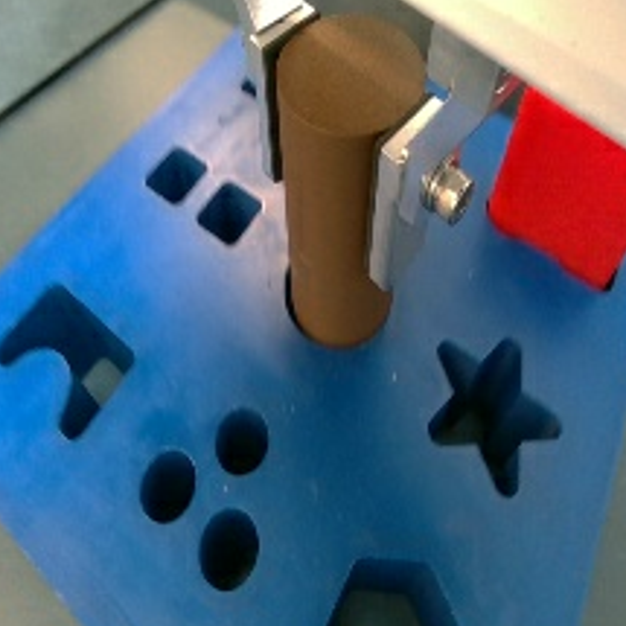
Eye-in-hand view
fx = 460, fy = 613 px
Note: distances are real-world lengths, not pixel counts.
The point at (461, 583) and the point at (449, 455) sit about 3.0 centimeters from each other.
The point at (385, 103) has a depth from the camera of 11.4 centimeters.
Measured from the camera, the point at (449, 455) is 15.4 centimeters away.
